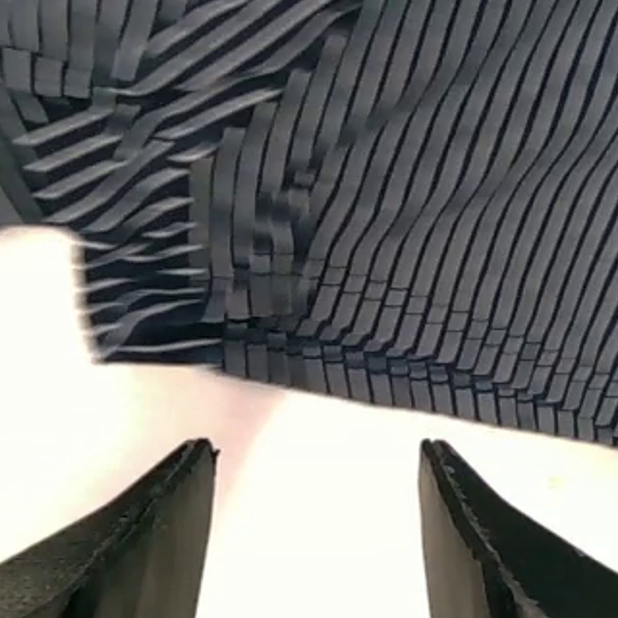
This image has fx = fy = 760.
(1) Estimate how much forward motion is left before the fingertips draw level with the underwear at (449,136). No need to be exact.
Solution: 99 millimetres
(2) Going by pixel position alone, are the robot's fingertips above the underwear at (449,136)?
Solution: no
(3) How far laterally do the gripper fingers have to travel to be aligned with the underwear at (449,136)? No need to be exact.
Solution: 34 millimetres right
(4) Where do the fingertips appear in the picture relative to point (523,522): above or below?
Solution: above
